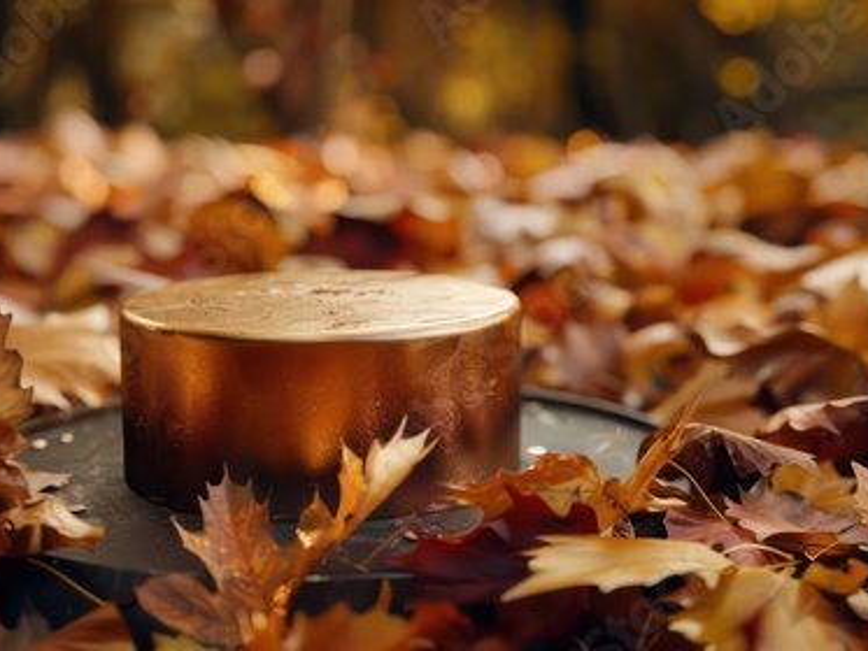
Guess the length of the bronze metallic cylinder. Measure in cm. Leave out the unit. 15.0
